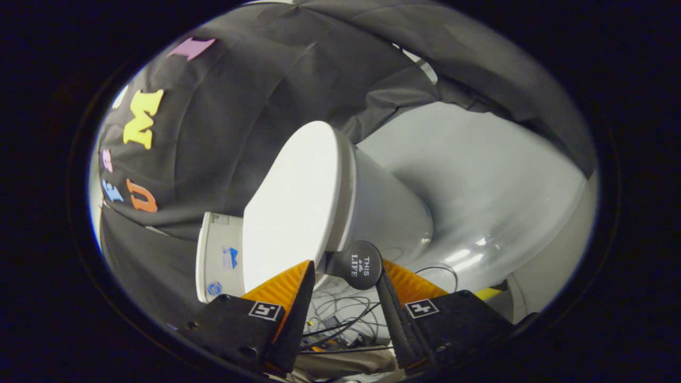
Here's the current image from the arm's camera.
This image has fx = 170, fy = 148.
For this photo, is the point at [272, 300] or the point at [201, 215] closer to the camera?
the point at [272, 300]
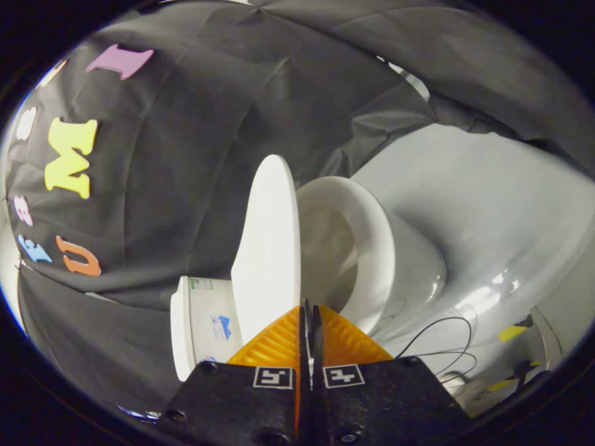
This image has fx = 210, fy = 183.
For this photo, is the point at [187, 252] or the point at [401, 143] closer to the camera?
the point at [401, 143]
